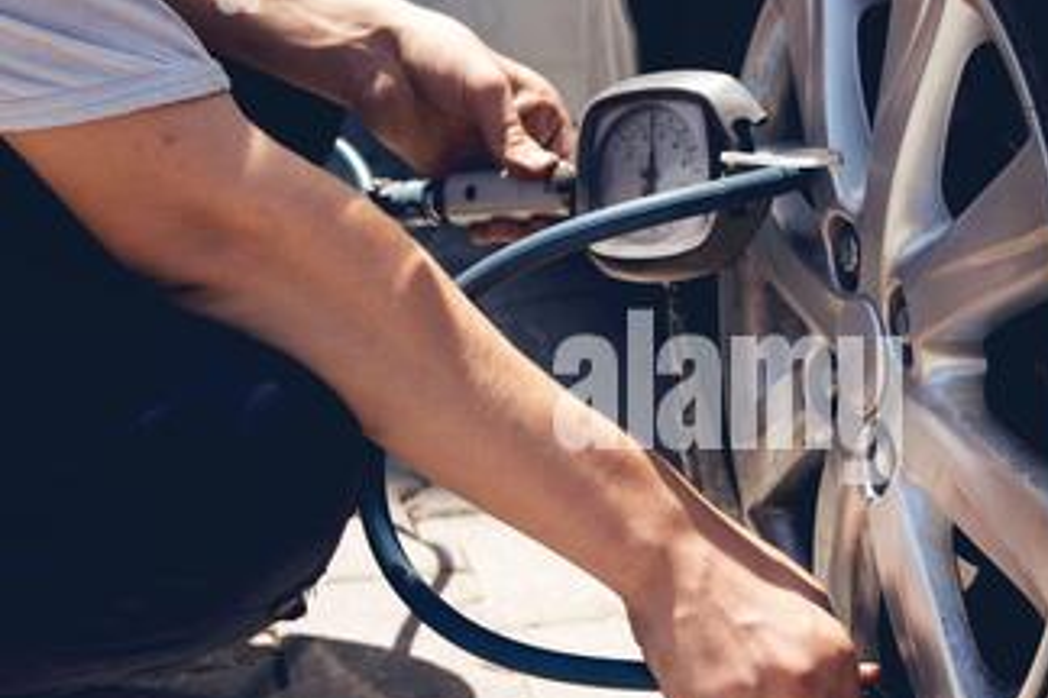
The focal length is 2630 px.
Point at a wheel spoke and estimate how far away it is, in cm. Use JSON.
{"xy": [933, 634], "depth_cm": 125.7}
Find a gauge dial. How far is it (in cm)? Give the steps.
Pixel: (655, 169)
Opposite edges: (651, 105), (655, 253)
Size in pixels = sqrt((655 - 651)**2 + (253 - 105)**2) = 148 px
True size ~ 7.2 cm
Depth = focal length * true size / size in pixels = 2630 * 7.2 / 148 = 127.9 cm
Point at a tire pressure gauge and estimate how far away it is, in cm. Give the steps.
Pixel: (667, 159)
Opposite edges: (661, 279), (674, 72)
Size in pixels = sqrt((674 - 661)**2 + (279 - 72)**2) = 207 px
True size ~ 10.0 cm
Depth = focal length * true size / size in pixels = 2630 * 10.0 / 207 = 127.1 cm
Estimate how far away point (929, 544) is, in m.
1.270
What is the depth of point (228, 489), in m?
1.155
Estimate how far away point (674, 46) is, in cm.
147.3
